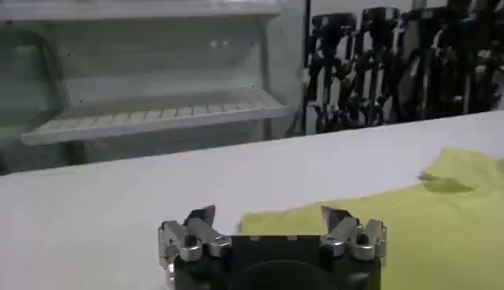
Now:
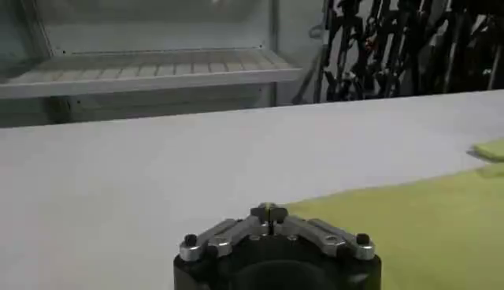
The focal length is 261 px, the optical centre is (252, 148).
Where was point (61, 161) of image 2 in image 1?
[89, 192]
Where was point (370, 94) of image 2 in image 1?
[355, 123]
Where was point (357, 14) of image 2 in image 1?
[336, 55]
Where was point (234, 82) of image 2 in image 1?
[229, 120]
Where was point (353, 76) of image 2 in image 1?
[337, 108]
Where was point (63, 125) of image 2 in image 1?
[87, 165]
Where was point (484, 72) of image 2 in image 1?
[455, 98]
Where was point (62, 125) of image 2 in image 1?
[87, 165]
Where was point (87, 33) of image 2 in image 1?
[100, 84]
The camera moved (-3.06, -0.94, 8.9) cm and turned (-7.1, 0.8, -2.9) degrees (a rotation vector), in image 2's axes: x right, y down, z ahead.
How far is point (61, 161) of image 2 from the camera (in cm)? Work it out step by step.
Same point in image 1: (89, 192)
Lens distortion: small
With the camera's turn undone = (89, 192) rotated by (7.1, -0.8, 2.9) degrees = (85, 151)
Disparity in x = 85 - 61 = 24 px
Pixels from centre = 85 - 252 = -167 px
Depth = (focal length * move right - pixels from centre * move ahead) / disparity = (261 * (-3.06) - (-167) * 8.9) / 24 = (-798.66 - (-1486.3)) / 24 = 687.64 / 24 = 28.7 cm
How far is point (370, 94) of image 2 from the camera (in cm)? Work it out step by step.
Same point in image 1: (355, 123)
Lens distortion: small
With the camera's turn undone = (355, 123) rotated by (7.1, -0.8, 2.9) degrees = (355, 95)
Disparity in x = 355 - 370 = -15 px
Pixels from centre = 355 - 252 = 103 px
Depth = (focal length * move right - pixels from centre * move ahead) / disparity = (261 * (-3.06) - 103 * 8.9) / (-15) = (-798.66 - 916.7) / (-15) = -1715.36 / (-15) = 114.4 cm
